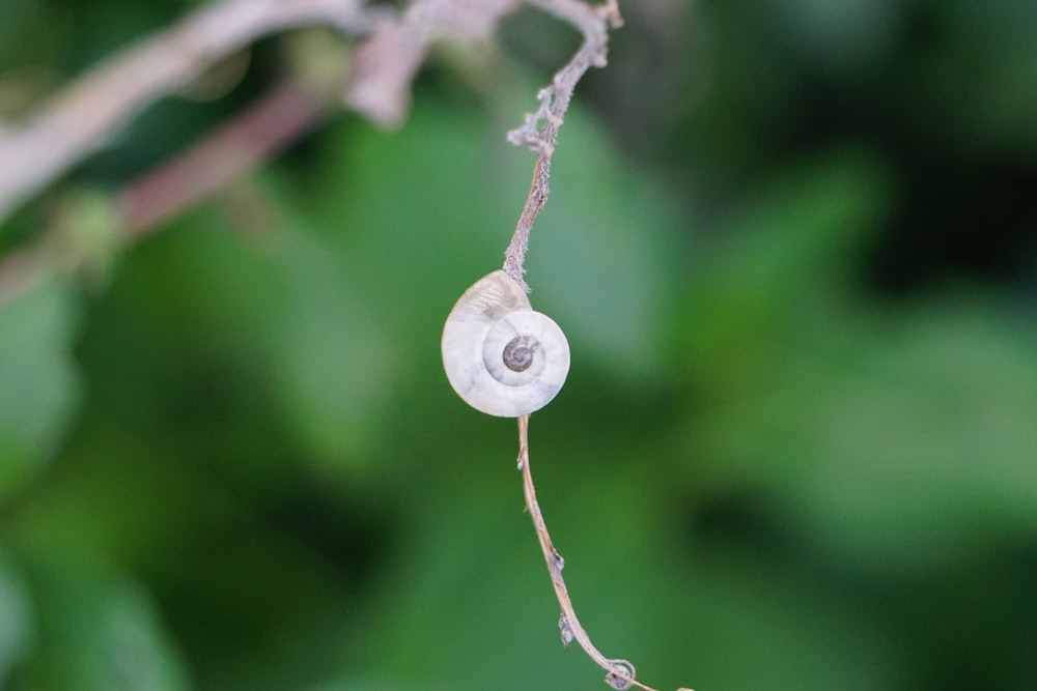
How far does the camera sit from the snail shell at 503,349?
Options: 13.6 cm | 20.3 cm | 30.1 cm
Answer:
13.6 cm
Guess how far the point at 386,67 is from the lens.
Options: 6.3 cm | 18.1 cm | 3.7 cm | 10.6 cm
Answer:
18.1 cm
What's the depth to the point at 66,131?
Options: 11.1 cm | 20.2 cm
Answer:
20.2 cm
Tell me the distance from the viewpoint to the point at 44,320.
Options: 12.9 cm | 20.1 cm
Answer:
20.1 cm
